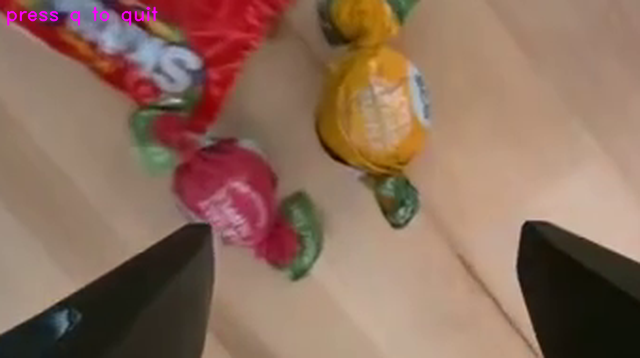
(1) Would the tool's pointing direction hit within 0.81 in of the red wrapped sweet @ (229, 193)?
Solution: No
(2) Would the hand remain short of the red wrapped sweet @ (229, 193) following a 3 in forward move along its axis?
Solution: No
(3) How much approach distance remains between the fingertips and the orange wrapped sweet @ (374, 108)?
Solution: 1.9 in
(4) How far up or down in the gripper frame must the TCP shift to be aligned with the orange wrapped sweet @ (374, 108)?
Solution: Up 0.5 in
